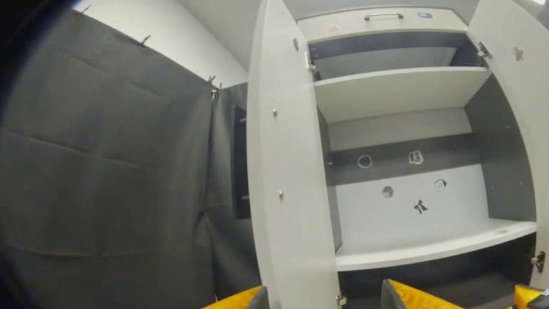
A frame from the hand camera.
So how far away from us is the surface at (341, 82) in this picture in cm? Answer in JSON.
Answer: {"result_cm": 55}
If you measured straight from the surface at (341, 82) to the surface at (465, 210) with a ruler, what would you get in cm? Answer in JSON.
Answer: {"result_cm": 58}
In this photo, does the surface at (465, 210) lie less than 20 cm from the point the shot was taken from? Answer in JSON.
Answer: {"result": false}
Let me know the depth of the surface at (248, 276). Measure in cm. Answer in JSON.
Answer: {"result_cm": 86}
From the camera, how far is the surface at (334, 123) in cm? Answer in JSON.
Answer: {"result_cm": 76}
